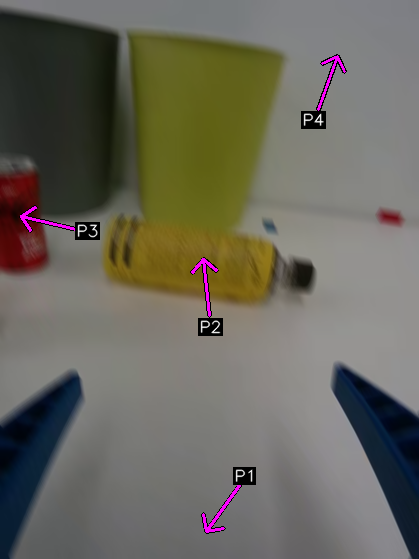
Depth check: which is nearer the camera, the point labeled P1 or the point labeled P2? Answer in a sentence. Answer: That's the point labeled P1.
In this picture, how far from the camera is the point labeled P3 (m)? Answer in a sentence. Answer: I'd estimate 0.315 m.
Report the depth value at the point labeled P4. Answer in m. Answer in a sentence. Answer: The depth is 0.506 m.
